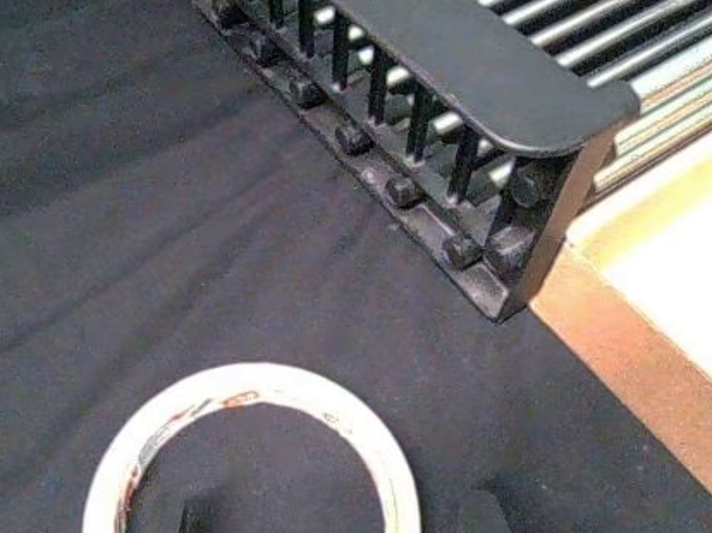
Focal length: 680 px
Camera distance of the surface at (453, 143)?
[a] 26.8 cm
[b] 44.8 cm
[c] 124.9 cm
[d] 74.8 cm
[a]
Is the surface at (487, 525) less than 7.1 cm from the camera?
[a] No
[b] Yes
[a]
Estimate the distance from the camera to the surface at (140, 329).
[a] 22.4 cm
[b] 40.7 cm
[a]
